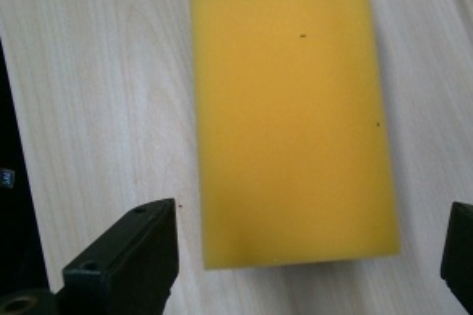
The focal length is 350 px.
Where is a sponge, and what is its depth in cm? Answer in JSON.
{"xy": [294, 126], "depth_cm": 12.5}
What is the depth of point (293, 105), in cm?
12.6
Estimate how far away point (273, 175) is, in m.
0.123
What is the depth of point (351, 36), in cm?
12.9
